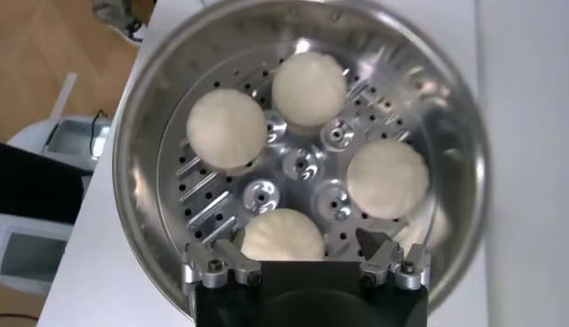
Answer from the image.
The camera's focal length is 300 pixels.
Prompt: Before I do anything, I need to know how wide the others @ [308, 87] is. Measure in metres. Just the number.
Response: 0.072

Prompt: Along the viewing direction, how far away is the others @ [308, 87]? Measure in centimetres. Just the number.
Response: 27.8

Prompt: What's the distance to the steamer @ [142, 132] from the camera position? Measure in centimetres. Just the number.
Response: 24.7

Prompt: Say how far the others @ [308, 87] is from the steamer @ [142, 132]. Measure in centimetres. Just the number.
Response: 15.2

